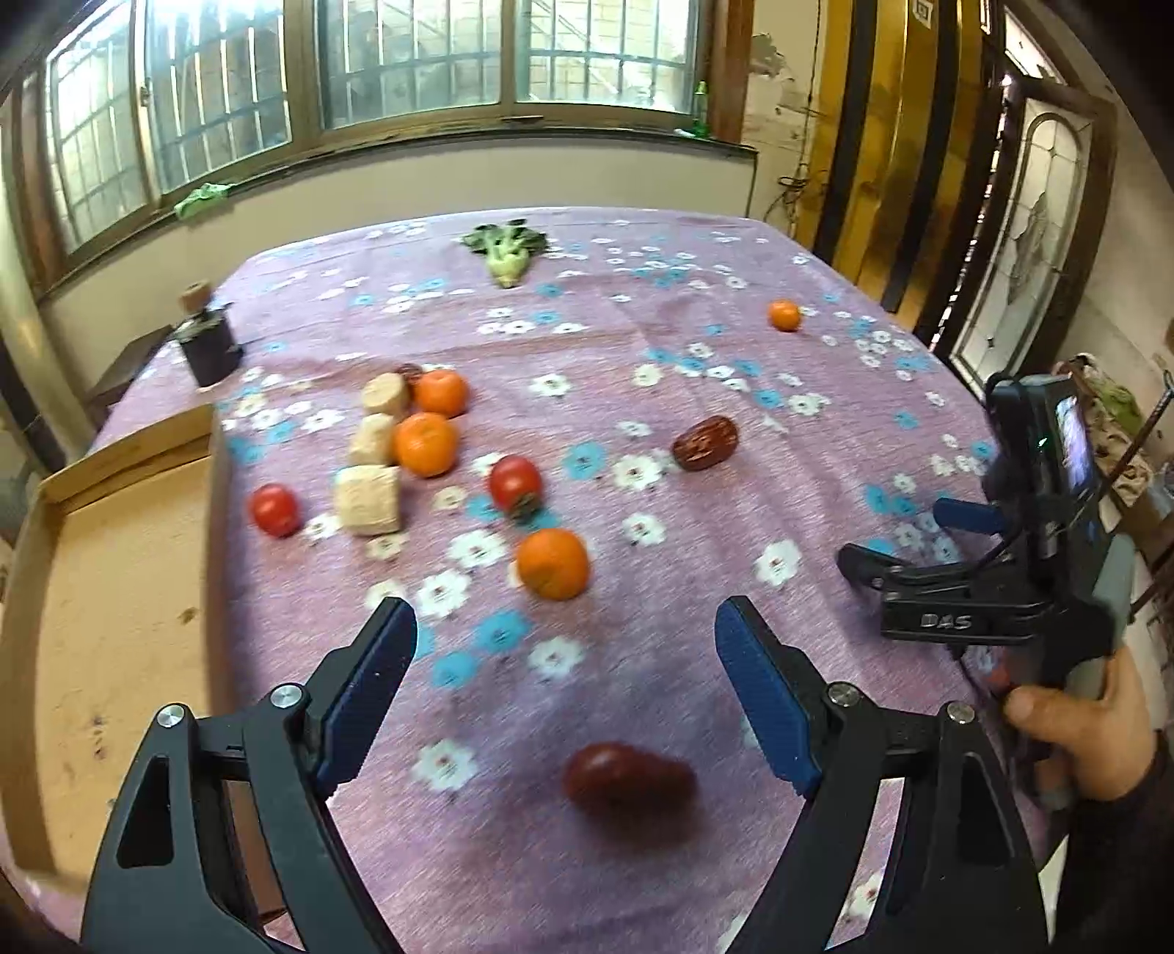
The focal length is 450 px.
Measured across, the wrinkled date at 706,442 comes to 25 millimetres.
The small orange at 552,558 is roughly 32 millimetres across.
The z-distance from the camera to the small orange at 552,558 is 190 millimetres.
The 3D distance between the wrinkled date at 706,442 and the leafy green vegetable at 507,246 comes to 334 millimetres.
